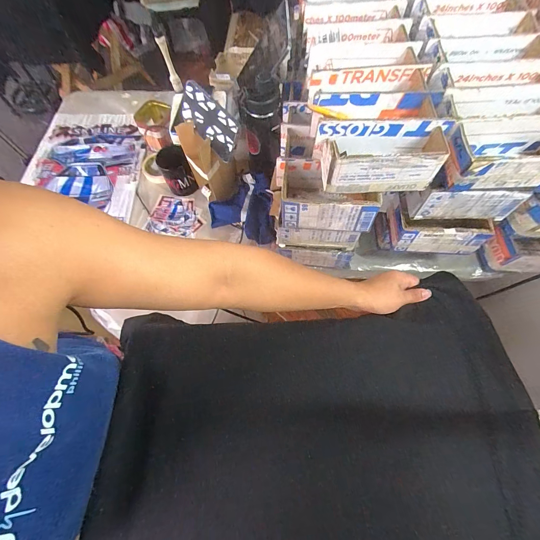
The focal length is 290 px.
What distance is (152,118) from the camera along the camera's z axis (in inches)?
33.23

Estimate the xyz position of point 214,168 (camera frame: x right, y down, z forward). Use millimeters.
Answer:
(-124, -227, 646)

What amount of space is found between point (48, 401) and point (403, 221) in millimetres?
559

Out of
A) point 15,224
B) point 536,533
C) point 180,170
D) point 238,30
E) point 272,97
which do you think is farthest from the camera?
point 238,30

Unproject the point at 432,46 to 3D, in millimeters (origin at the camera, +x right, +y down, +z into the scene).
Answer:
(272, -374, 484)

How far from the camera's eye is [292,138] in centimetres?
54.8

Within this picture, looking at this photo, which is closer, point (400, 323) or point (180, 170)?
point (400, 323)

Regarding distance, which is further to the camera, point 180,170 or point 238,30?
point 238,30

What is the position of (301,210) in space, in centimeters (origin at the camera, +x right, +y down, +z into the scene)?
(5.2, -9.7, 46.9)

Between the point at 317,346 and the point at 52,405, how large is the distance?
0.37 m

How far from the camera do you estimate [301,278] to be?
42.2cm

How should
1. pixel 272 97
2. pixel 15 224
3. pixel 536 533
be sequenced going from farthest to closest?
1. pixel 272 97
2. pixel 536 533
3. pixel 15 224

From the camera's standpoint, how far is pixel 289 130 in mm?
531

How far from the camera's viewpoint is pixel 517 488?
1.262 feet

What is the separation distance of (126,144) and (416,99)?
0.80 metres

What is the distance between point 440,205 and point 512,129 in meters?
0.13

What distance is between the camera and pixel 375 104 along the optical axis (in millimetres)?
443

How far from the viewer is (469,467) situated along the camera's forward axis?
1.307ft

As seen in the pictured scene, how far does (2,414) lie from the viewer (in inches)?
8.31

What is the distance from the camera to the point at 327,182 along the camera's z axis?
16.87 inches

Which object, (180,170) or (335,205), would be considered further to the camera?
(180,170)

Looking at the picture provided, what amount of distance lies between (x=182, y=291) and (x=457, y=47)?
1.977 ft

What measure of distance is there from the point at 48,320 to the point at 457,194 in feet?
1.80
